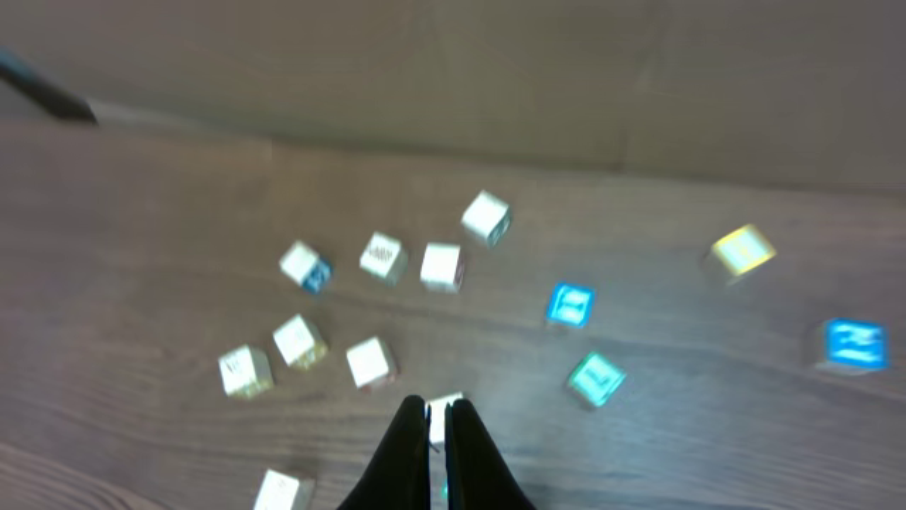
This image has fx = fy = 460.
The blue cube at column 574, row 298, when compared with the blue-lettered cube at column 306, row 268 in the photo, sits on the right.
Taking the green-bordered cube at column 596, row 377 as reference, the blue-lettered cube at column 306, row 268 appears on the left side in the photo.
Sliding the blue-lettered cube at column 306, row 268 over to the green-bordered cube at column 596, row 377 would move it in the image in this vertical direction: down.
